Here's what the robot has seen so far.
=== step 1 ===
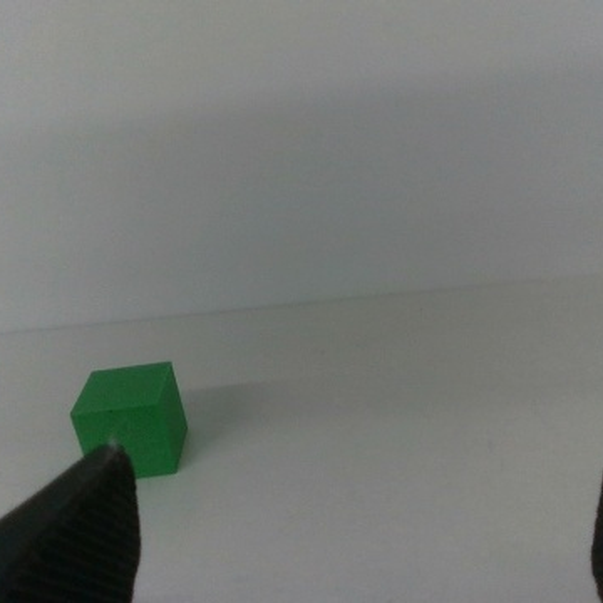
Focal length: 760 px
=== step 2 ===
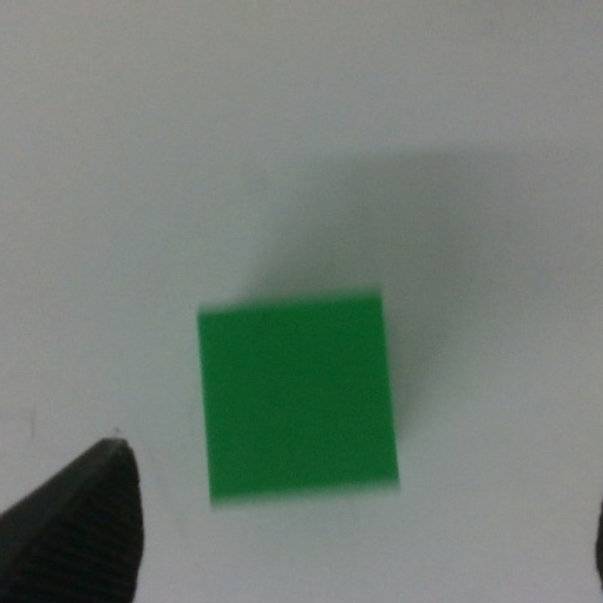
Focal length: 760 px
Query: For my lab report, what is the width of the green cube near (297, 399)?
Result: 4.7 cm
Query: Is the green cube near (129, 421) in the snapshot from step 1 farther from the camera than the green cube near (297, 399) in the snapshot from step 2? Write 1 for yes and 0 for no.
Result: 1
